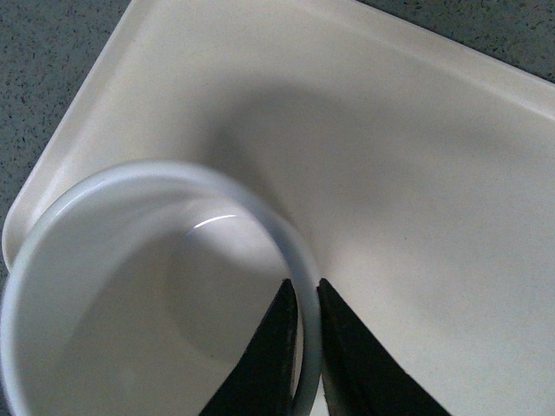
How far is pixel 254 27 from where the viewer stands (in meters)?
0.186

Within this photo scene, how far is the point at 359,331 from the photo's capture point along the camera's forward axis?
0.076m

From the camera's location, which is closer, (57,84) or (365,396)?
(365,396)

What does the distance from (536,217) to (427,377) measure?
0.285 feet

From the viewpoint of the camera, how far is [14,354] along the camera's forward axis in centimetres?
9.0

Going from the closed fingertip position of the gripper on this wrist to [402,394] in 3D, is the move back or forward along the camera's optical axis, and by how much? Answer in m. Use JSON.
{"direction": "back", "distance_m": 0.040}

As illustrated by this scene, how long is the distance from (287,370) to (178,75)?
0.563 feet

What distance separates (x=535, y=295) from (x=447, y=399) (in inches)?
2.36

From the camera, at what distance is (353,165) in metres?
0.169

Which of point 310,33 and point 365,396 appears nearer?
point 365,396

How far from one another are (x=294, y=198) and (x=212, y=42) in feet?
0.326

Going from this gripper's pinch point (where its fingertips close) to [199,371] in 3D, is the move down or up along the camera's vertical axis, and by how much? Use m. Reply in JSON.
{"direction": "down", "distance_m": 0.049}

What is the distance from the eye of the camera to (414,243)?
160 mm

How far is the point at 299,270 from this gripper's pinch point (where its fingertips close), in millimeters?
17

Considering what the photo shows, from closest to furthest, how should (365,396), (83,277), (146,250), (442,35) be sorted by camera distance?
1. (365,396)
2. (83,277)
3. (146,250)
4. (442,35)

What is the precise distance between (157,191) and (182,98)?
0.320ft

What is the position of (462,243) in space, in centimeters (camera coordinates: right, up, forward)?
(8.5, -1.4, 15.7)

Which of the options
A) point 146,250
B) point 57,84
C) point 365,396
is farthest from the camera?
point 57,84

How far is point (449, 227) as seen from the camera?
0.159m

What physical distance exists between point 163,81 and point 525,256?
20.0 centimetres

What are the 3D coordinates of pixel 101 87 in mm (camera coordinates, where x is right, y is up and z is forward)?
(-99, 70, 193)

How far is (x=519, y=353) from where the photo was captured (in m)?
0.149

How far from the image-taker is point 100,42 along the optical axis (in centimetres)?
20.0

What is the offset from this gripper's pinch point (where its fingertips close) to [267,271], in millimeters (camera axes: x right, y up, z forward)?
(-13, -6, 67)

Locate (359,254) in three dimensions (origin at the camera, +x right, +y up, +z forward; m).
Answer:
(0.038, -0.020, 0.163)

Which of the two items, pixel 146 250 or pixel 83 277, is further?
pixel 146 250

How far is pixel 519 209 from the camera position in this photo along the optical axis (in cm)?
15.5
